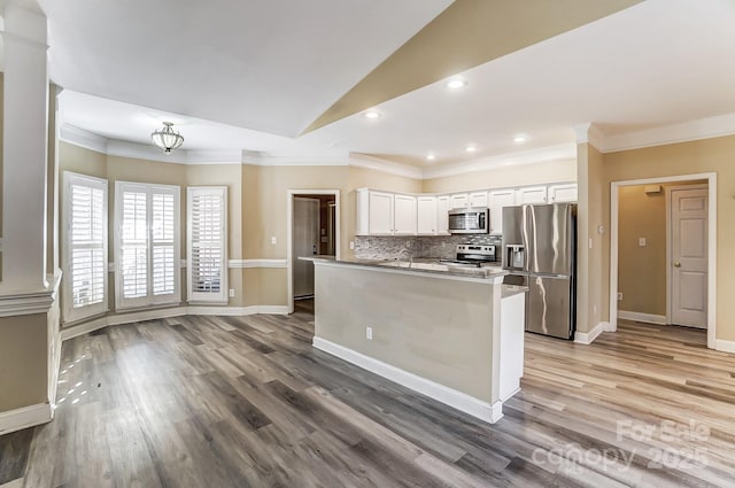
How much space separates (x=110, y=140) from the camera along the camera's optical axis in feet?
16.0

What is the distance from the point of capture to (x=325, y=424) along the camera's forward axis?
7.86 feet

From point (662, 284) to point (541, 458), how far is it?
4.75m

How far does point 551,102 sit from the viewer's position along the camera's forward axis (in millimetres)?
3400

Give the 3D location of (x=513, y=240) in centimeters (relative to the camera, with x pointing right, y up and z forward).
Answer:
(213, 5, 482)

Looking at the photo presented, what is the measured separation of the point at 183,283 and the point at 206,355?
2272mm

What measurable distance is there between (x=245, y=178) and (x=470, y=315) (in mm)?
4513

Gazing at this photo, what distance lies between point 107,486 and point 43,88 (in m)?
2.69

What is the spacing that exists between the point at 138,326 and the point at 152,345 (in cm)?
107

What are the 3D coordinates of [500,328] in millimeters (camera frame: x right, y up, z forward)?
(995, -637, 2480)

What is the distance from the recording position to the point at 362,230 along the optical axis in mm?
5660

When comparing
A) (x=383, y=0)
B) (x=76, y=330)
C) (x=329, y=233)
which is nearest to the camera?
(x=383, y=0)

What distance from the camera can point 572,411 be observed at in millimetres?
2545

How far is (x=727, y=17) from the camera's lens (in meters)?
2.09

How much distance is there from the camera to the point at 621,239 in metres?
5.52

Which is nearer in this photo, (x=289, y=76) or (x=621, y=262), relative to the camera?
(x=289, y=76)

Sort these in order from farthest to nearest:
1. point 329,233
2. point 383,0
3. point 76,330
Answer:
1. point 329,233
2. point 76,330
3. point 383,0

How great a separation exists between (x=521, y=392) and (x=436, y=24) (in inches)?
118

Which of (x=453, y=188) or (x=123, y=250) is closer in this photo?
(x=123, y=250)

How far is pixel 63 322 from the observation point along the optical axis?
4258 mm

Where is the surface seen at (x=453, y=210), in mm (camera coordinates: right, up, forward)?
(1571, 612, 6074)

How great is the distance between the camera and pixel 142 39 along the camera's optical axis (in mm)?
2301

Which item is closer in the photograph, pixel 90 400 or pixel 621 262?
pixel 90 400
